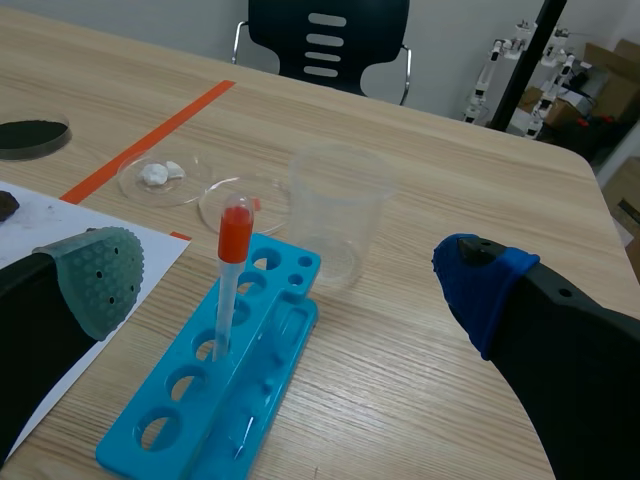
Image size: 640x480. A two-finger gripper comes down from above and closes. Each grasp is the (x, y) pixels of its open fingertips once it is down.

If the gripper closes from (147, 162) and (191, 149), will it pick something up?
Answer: No

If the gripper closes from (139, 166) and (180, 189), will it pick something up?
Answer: Yes

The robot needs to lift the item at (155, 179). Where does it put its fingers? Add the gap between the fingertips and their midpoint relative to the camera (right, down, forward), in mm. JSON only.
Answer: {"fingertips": [[158, 159], [166, 198]], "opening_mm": 67, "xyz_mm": [-165, -60, 392]}

